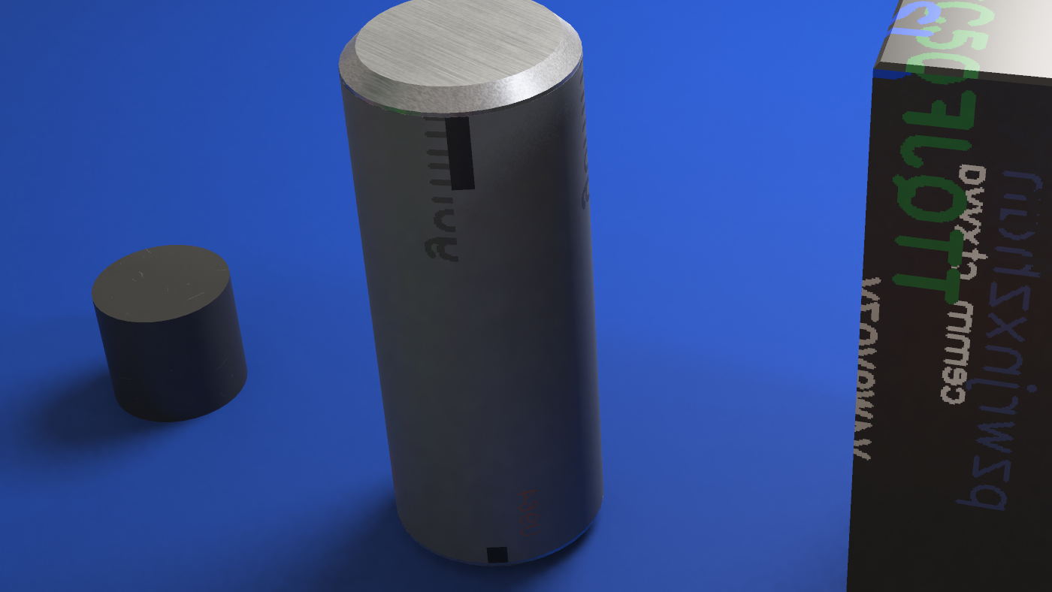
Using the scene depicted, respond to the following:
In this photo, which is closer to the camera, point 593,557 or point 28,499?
point 593,557

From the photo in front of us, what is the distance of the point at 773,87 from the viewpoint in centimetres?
65.2

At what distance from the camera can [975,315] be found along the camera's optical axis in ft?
0.889

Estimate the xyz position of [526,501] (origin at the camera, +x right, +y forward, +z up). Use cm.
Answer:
(0.0, 44.3, -4.9)

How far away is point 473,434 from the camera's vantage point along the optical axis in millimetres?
430

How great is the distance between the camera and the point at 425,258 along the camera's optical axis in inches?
15.93

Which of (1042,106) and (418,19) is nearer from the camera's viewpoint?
(1042,106)

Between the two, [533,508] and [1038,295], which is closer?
[1038,295]

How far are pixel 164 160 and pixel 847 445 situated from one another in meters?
0.268

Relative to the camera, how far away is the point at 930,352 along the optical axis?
0.277m

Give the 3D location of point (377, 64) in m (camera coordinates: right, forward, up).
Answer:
(-0.031, 0.393, 0.049)

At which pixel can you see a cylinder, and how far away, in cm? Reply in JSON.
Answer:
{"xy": [170, 332], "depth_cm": 49.8}

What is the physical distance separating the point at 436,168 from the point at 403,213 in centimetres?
1.6

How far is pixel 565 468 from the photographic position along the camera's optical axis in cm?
44.4

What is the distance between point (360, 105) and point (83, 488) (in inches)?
6.27

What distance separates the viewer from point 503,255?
403 mm

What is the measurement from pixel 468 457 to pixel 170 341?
4.25 inches

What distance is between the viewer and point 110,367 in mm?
515
